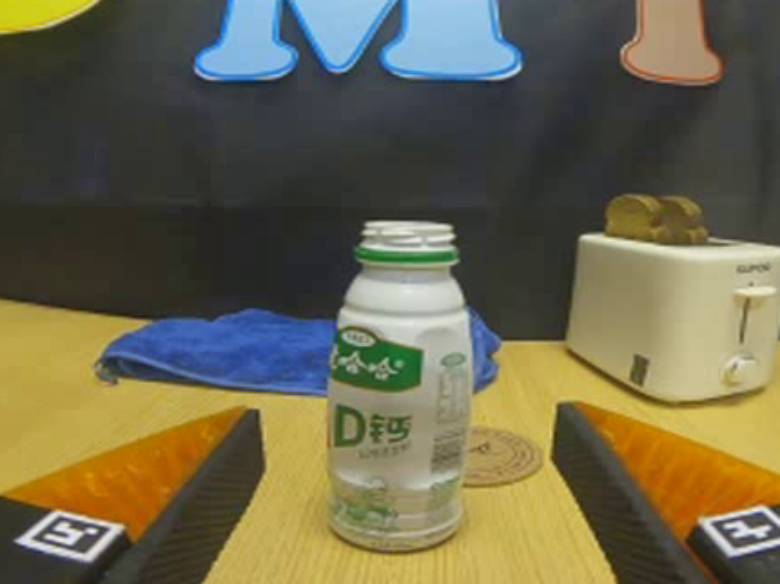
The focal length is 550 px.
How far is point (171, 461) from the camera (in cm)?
11.1
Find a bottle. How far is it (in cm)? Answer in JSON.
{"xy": [407, 343], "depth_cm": 21.3}
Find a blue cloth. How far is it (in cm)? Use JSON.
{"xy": [262, 352], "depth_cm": 50.0}
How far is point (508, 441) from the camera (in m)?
0.36
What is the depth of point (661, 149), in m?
0.59
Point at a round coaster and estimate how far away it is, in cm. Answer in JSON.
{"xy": [503, 457], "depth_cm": 33.4}
